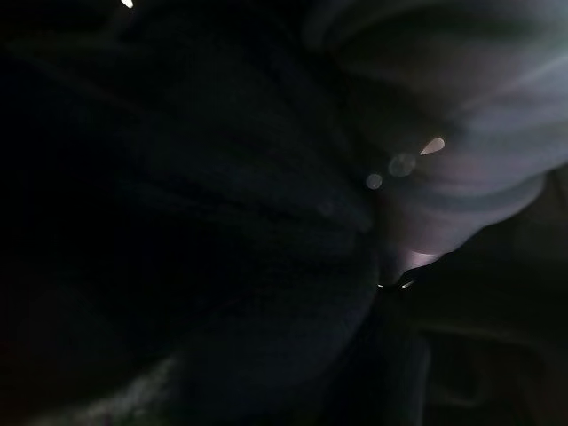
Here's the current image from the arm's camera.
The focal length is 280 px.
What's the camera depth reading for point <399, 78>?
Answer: About 65 mm.
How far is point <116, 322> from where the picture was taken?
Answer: About 57 mm.
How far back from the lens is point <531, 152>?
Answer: About 65 mm.
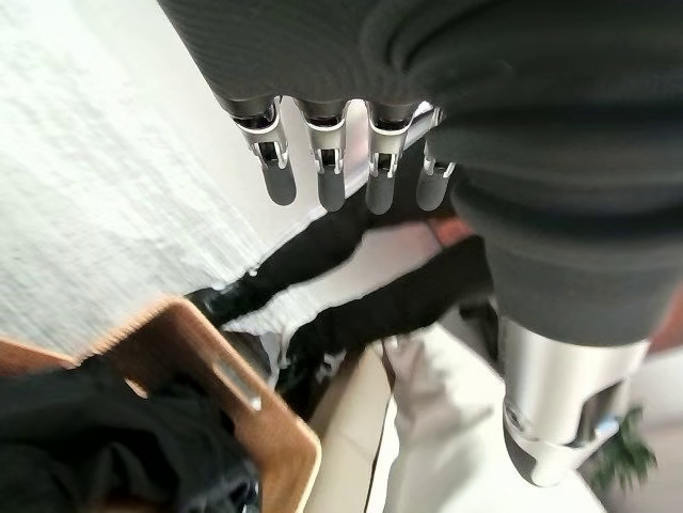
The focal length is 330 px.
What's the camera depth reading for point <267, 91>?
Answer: About 83 mm.
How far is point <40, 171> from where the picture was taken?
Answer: About 736 mm.
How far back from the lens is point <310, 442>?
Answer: About 473 mm.
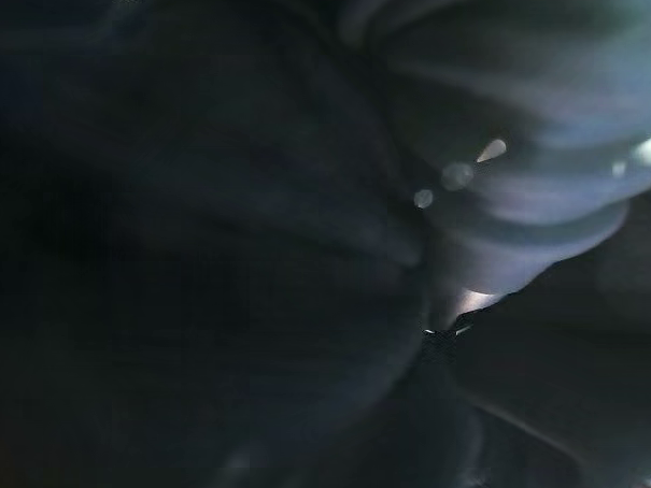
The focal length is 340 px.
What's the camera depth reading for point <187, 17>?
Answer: About 82 mm.
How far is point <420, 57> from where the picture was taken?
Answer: About 75 mm.
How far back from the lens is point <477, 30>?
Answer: About 66 mm.
